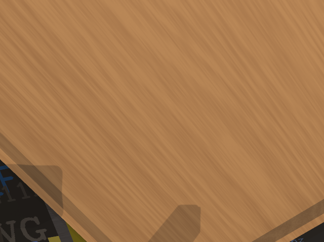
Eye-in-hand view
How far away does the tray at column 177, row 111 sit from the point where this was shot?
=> 15.3 centimetres
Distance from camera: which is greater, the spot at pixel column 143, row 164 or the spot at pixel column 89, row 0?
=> The spot at pixel column 143, row 164
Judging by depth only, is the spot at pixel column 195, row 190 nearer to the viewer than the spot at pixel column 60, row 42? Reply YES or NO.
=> NO
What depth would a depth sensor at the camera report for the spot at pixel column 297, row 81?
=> 14.5 centimetres
